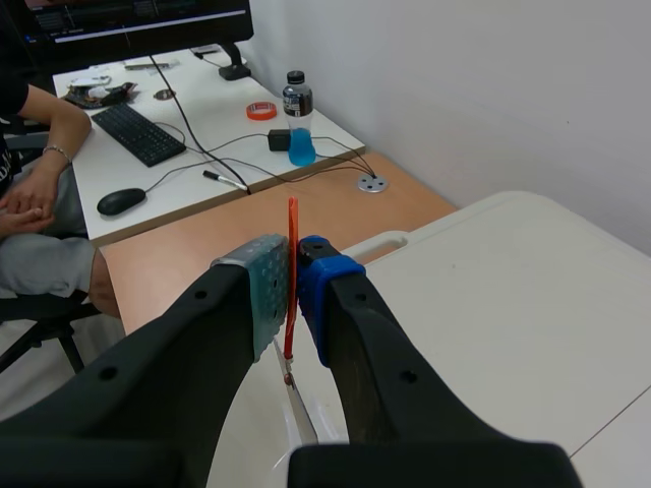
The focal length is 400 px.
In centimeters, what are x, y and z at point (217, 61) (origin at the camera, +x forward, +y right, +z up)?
(156.7, -45.3, 71.5)

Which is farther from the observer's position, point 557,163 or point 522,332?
point 557,163

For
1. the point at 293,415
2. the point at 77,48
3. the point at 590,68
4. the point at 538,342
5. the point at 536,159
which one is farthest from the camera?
the point at 77,48

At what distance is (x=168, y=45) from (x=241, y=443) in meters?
1.170

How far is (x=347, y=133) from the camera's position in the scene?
1.110 meters

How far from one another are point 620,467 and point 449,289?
0.204 meters

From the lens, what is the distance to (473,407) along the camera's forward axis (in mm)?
342

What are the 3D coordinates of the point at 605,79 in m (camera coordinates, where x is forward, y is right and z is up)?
(0.533, 0.373, 0.220)

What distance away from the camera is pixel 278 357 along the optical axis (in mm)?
374

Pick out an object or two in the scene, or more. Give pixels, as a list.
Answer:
- orange handle (292, 245)

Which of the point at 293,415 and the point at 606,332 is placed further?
the point at 606,332

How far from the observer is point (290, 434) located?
327 millimetres

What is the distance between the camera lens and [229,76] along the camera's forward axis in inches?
55.97

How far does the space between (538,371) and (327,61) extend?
978 millimetres

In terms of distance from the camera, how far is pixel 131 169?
1002 mm

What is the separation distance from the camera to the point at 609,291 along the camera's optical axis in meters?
0.431

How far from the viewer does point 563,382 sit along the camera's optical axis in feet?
1.171

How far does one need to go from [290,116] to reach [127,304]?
53.3cm
